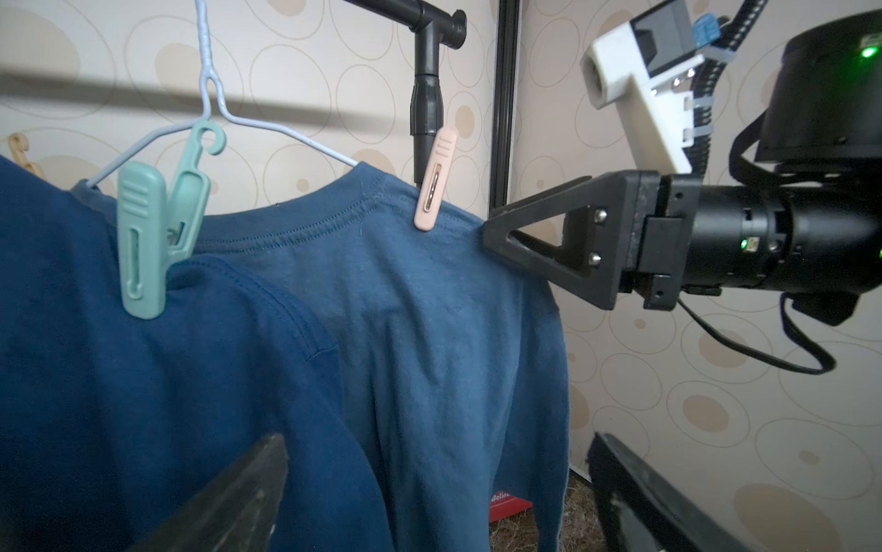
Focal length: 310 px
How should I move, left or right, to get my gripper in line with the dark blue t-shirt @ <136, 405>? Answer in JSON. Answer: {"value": "left"}
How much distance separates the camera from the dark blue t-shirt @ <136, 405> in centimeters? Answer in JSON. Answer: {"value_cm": 11.9}
